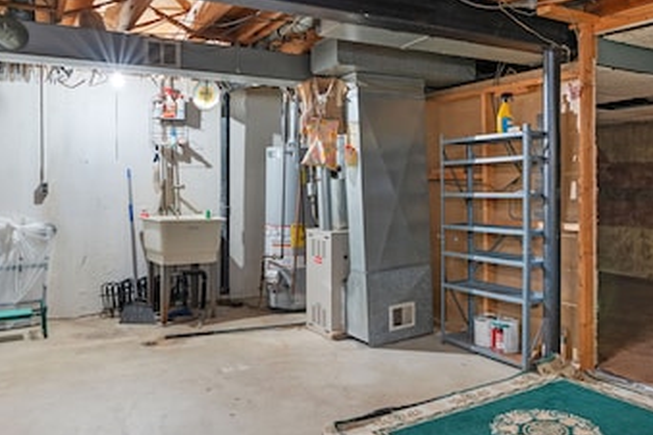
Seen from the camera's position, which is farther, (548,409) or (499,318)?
(499,318)

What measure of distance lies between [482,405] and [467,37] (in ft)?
7.55

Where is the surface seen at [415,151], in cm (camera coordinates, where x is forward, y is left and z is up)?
(504, -81, 62)

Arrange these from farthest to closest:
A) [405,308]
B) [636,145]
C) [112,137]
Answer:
[636,145] > [112,137] > [405,308]

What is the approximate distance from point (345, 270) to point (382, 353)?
2.73 feet

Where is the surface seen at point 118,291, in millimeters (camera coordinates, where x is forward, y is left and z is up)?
(5783, 2180, -764)

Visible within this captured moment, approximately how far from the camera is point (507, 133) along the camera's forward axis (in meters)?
4.20

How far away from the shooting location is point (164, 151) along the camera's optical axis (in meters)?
6.02

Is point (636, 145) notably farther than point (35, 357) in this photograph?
Yes

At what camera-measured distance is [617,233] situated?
8.11 meters

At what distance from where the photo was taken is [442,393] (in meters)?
3.67

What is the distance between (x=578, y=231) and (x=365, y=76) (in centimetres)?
214

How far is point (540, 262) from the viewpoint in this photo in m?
4.15

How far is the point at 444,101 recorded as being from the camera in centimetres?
544

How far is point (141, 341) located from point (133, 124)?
2.41 meters

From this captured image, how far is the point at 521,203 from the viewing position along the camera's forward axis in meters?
4.64

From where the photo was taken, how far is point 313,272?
526 cm

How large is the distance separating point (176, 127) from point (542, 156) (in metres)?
3.81

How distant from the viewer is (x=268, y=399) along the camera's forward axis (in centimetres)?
355

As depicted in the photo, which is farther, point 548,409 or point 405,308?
point 405,308

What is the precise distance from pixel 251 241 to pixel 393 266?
2.19 metres

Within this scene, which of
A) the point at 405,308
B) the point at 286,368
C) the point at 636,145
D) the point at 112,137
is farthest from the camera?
the point at 636,145

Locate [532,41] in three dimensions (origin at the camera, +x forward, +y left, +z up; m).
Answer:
(3.81, -1.45, 1.24)
